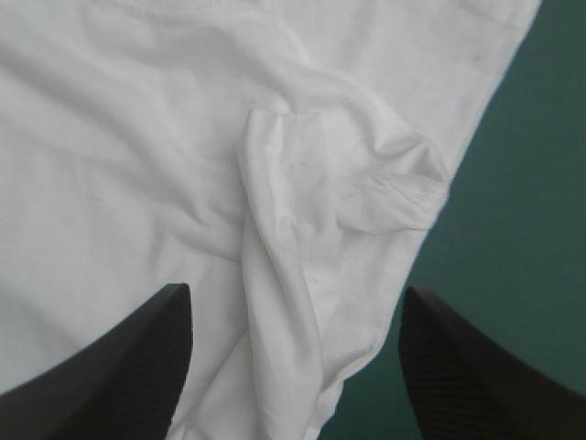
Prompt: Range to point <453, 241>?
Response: Maybe 0.283 metres.

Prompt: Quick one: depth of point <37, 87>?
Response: That's 0.265 metres.

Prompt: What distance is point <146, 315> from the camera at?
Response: Its depth is about 0.098 metres.

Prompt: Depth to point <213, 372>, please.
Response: I'd say 0.286 metres.

